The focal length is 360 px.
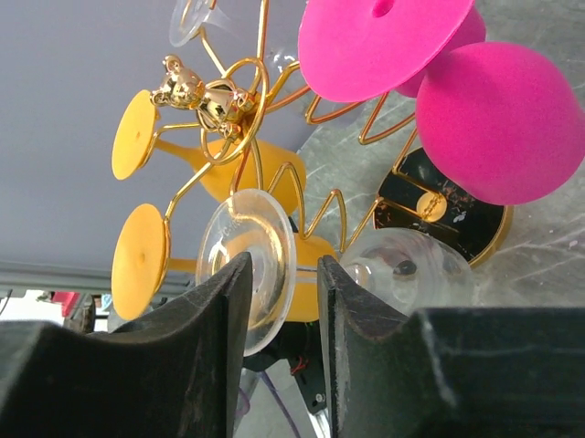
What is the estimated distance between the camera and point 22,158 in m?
0.484

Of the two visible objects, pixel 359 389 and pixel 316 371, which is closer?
pixel 359 389

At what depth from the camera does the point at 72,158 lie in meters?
0.510

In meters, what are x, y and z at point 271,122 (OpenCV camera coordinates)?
(-0.046, -0.156, 0.599)

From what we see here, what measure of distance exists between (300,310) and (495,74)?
0.706ft

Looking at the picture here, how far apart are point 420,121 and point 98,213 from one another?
22.30 inches

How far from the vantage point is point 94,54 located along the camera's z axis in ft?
1.411

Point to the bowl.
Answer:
(411, 268)

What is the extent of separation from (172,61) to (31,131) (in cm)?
39.7

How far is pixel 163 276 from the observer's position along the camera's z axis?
206 millimetres

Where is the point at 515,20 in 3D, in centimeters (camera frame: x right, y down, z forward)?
(24.3, -22.1, 40.1)

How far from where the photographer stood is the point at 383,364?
0.159ft

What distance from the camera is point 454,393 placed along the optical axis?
3.1 centimetres

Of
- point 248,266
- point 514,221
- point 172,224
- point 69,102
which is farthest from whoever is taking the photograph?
point 172,224

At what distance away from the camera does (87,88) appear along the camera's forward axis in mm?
454

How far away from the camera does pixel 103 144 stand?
0.513 m

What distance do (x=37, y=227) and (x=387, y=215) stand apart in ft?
1.777

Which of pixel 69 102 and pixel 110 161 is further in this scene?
pixel 110 161
